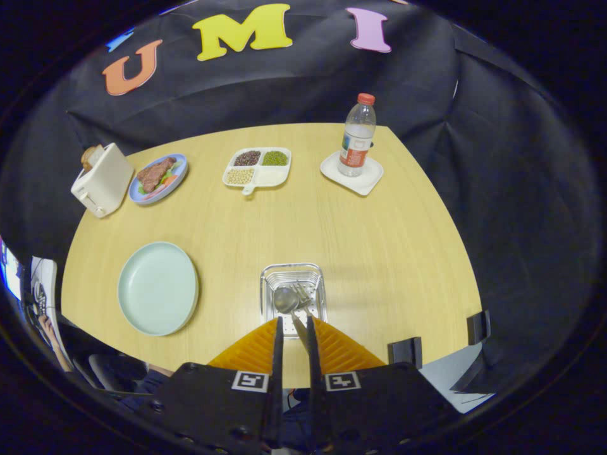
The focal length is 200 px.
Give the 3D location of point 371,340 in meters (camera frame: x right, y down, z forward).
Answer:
(0.110, 0.207, 0.264)

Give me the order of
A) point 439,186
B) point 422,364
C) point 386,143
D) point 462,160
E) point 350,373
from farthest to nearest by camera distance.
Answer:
1. point 439,186
2. point 462,160
3. point 386,143
4. point 422,364
5. point 350,373

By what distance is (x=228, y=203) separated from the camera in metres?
0.437

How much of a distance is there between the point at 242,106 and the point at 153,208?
0.563 m

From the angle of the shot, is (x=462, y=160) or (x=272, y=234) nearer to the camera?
(x=272, y=234)

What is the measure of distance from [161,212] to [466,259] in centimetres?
75.1

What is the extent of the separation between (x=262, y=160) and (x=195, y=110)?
50.6 centimetres

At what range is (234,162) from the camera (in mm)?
501

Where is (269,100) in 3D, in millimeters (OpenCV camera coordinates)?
(-130, -574, 639)

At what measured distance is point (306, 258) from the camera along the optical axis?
36.0 cm

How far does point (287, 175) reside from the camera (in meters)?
0.460

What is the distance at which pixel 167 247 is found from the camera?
0.342m

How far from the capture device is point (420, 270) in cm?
34.0

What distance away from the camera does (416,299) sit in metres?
0.305

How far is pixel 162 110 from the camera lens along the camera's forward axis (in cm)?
55.4

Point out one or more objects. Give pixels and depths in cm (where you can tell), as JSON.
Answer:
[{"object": "pale green plate", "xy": [158, 287], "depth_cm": 30.5}, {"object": "wire cutlery holder", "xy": [293, 297]}, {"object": "toaster", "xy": [102, 179]}, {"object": "water bottle", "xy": [358, 135]}, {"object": "white square coaster", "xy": [367, 181], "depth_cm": 45.6}, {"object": "wooden table", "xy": [372, 240], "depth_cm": 38.0}]

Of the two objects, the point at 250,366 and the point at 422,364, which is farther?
the point at 422,364

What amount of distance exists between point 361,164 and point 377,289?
1.000ft
